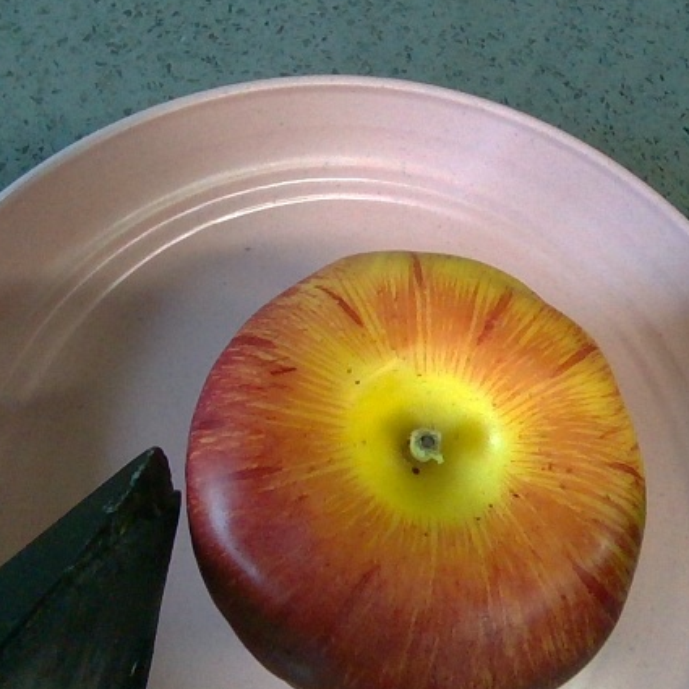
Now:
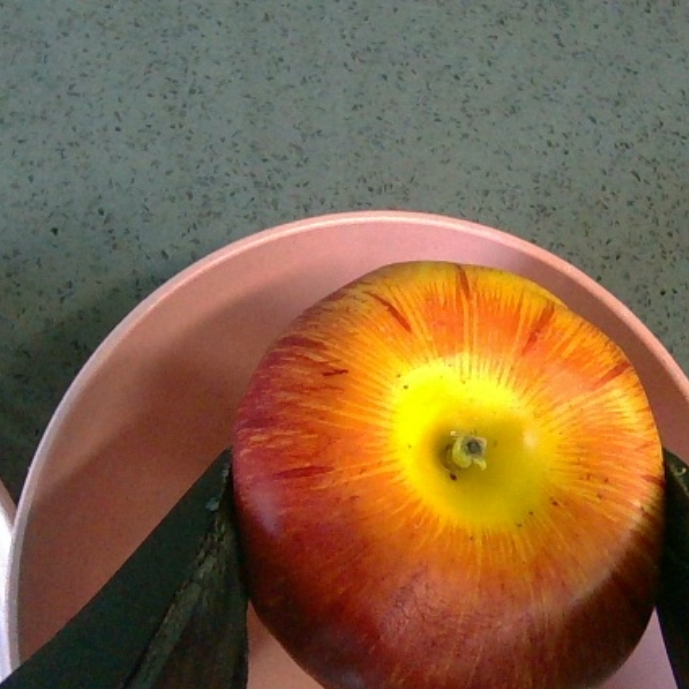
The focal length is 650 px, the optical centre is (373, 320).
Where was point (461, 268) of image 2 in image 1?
moved
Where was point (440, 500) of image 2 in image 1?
moved
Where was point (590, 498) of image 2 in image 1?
moved
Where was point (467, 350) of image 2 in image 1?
moved
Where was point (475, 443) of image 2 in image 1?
moved
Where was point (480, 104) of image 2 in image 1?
out of view
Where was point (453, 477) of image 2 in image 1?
moved
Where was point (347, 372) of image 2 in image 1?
moved
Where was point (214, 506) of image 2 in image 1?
on the gripper
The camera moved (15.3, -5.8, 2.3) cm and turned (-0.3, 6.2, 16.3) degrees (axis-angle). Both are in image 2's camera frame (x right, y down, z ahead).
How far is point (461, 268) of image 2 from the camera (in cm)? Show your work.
In image 1: it moved, so can't triangulate
Depth by eye: about 9.7 cm
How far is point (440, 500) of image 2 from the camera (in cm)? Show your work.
In image 1: it moved, so can't triangulate
Depth by eye: about 8.1 cm
